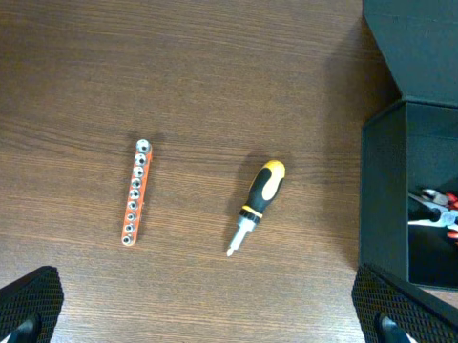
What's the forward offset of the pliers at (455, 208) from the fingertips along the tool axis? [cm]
22.9 cm more.
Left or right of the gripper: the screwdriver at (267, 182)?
Right for the screwdriver at (267, 182).
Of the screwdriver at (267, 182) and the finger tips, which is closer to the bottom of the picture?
The finger tips are closer to the bottom edge than the screwdriver at (267, 182).
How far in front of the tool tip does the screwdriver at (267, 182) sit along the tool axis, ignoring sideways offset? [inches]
9.1 in from the fingertips.
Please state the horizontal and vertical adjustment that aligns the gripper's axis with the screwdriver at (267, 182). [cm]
Shift 6.4 cm right and 8.8 cm down.
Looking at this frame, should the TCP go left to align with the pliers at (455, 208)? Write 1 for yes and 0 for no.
0
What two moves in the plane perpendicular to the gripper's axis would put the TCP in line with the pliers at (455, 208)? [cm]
Move 28.3 cm right and 12.1 cm down.
